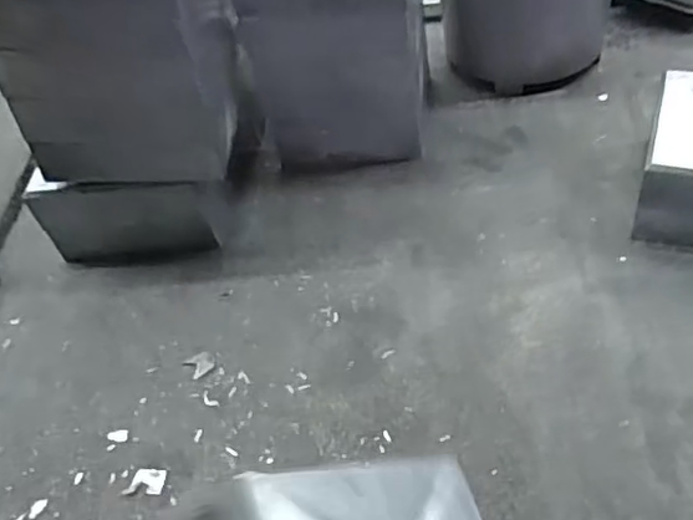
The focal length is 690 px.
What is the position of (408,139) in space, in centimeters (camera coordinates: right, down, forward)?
(5.9, -10.3, 62.9)

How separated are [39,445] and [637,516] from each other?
394 millimetres

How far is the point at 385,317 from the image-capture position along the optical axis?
51.3 cm

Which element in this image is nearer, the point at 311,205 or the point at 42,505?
the point at 42,505

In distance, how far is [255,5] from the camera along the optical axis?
574 mm

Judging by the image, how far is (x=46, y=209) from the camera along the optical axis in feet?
1.91

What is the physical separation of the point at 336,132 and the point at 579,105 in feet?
0.77

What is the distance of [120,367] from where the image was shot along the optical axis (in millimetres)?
525

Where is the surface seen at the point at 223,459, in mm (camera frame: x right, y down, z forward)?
(-78, 132, 454)

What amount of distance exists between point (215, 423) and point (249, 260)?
0.520 ft

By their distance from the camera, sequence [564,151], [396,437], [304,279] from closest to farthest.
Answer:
1. [396,437]
2. [304,279]
3. [564,151]

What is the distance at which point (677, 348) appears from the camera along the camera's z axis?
0.44 metres

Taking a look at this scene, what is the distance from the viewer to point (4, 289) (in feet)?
1.99

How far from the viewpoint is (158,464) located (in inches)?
18.16

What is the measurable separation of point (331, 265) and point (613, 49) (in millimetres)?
402

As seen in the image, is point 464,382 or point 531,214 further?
point 531,214

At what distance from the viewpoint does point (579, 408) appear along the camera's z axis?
16.81 inches

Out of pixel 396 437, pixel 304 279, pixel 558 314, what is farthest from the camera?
pixel 304 279

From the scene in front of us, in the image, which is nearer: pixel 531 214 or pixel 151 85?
pixel 151 85

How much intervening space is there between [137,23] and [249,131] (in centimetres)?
20.2

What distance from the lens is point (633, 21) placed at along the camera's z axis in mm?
749

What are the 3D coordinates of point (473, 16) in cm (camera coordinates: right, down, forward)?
(12.1, -22.0, 66.2)

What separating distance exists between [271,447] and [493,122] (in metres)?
0.38
